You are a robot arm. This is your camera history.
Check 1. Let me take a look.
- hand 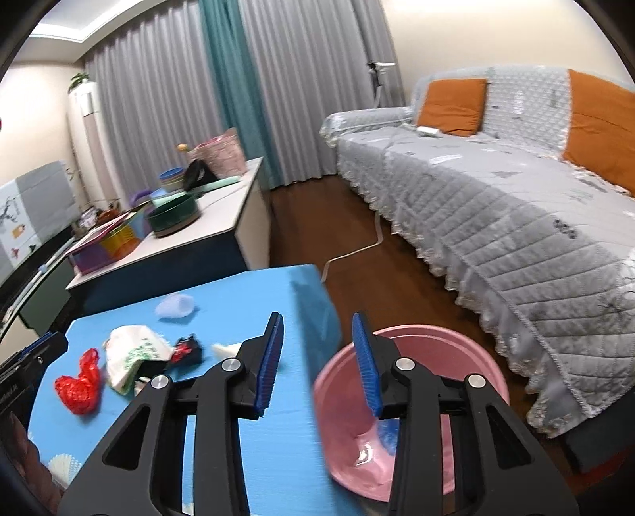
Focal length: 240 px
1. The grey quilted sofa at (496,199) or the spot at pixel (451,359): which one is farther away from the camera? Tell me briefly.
The grey quilted sofa at (496,199) is further.
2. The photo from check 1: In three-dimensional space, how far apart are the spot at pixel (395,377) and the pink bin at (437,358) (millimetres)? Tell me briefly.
Roughly 309 mm in a straight line.
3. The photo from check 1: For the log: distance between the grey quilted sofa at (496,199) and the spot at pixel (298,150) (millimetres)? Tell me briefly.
Just about 1993 mm.
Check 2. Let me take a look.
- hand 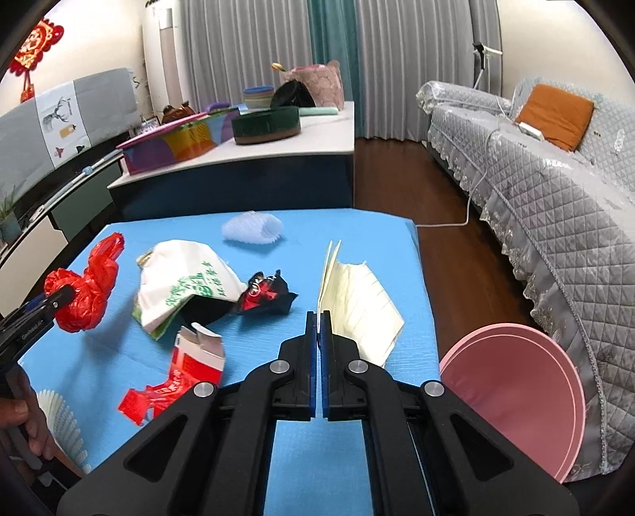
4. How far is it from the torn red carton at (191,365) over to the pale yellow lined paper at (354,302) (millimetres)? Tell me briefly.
They're about 155 mm apart.
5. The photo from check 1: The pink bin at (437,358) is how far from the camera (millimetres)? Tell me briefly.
Estimated at 320 mm.
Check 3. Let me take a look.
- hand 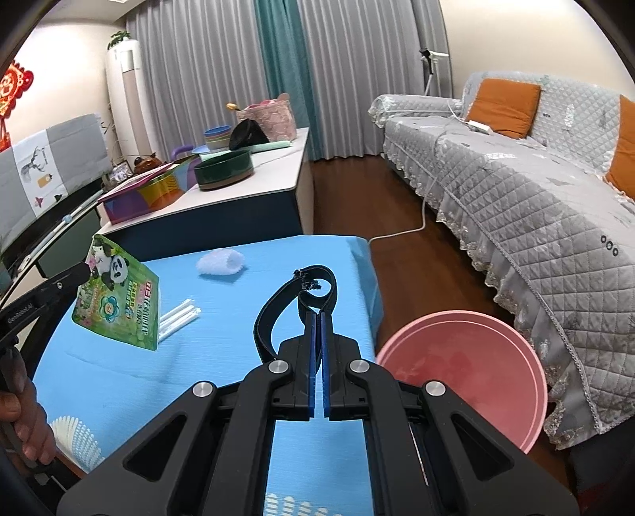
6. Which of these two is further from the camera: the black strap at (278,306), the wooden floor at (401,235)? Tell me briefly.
The more distant is the wooden floor.
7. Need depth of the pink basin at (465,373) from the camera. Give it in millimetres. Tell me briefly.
333 mm.
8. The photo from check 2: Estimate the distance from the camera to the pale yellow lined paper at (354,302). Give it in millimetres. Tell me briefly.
I'd say 142 mm.
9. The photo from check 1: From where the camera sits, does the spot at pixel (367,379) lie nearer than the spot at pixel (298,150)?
Yes
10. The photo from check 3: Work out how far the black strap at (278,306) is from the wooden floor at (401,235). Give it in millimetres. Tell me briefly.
Approximately 966 mm.
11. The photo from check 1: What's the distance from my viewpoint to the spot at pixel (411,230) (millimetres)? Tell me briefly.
Somewhere near 831 mm.
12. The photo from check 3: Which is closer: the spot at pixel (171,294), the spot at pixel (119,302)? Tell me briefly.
The spot at pixel (119,302) is in front.
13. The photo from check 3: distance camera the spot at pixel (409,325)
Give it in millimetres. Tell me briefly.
Its depth is about 306 mm.
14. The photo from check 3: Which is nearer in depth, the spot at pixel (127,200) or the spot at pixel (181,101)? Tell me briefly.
The spot at pixel (127,200), by the look of it.
